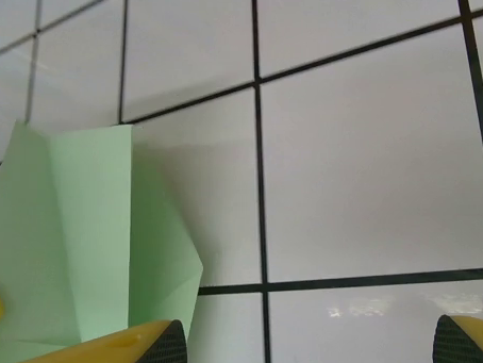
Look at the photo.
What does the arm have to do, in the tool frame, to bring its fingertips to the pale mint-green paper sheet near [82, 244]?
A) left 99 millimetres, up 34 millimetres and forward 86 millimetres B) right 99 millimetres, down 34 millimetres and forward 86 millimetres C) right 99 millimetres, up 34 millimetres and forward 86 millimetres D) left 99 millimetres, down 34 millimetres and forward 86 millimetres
D
